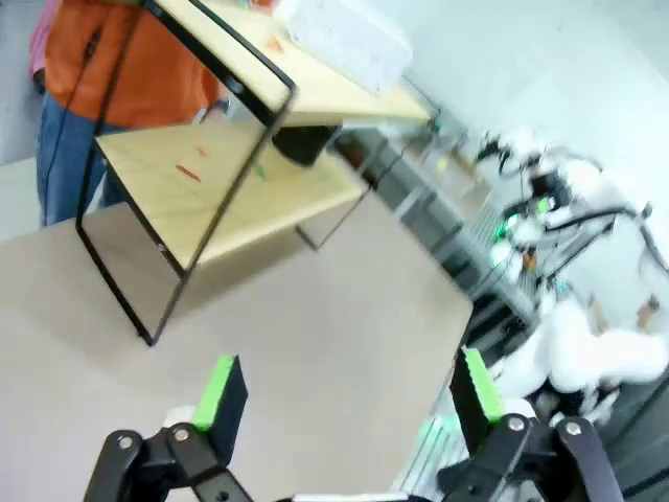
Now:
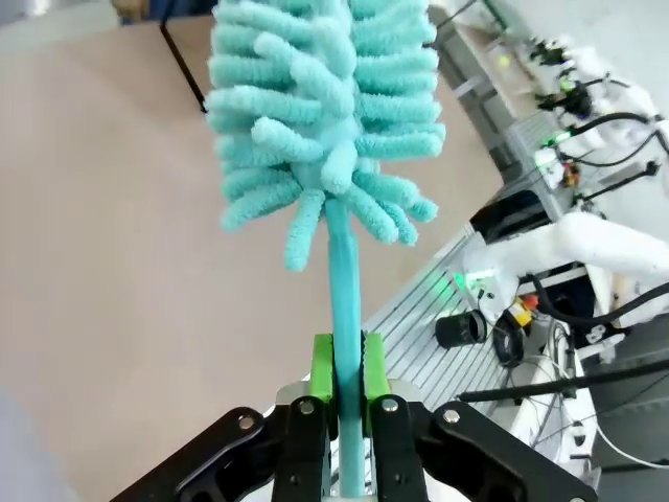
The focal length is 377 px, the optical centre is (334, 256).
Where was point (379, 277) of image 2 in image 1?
[372, 475]
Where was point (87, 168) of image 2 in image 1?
[22, 427]
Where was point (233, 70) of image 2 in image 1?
moved
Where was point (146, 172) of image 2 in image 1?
[88, 425]
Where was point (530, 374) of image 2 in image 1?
hidden
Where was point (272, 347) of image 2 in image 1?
out of view
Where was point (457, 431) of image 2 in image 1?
on the gripper
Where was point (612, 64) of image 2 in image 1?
[543, 132]
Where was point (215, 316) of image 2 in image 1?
out of view
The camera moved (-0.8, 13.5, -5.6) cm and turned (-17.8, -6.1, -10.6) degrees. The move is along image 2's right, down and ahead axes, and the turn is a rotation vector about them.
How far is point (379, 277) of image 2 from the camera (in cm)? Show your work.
Same point in image 1: (372, 475)
Lens distortion: too large to triangulate
Depth: about 62.2 cm
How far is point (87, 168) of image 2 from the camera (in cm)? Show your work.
Same point in image 1: (22, 427)
Lens distortion: too large to triangulate
Depth: about 38.9 cm
